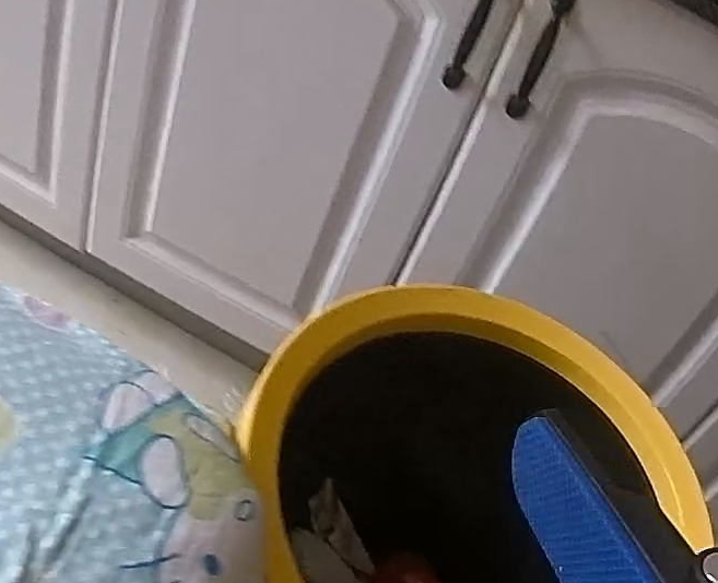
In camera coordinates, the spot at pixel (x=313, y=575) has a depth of 0.415 m.
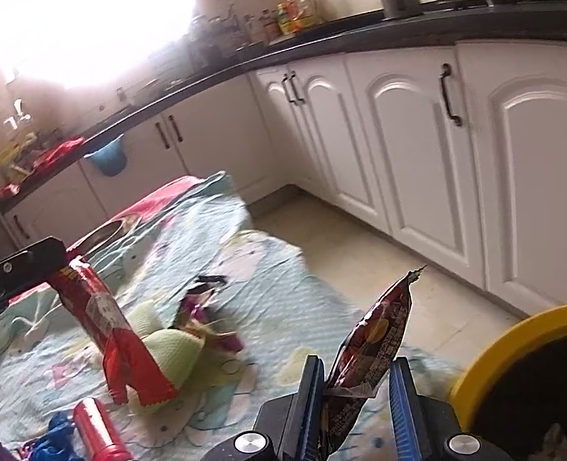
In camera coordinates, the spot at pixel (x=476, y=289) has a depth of 0.982 m.
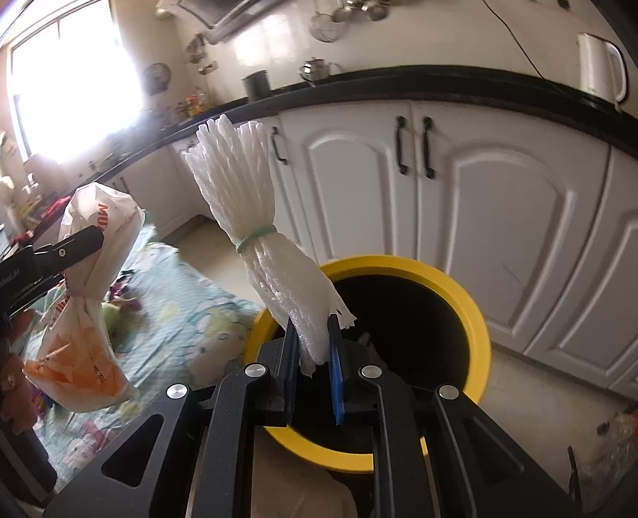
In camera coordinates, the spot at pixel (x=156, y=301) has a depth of 0.296 m.
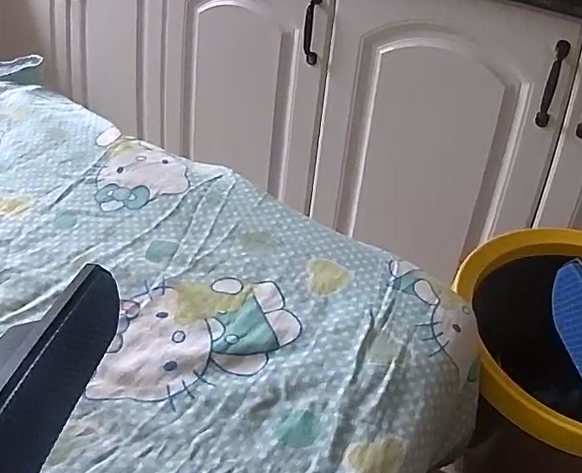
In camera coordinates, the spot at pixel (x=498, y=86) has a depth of 0.700 m.
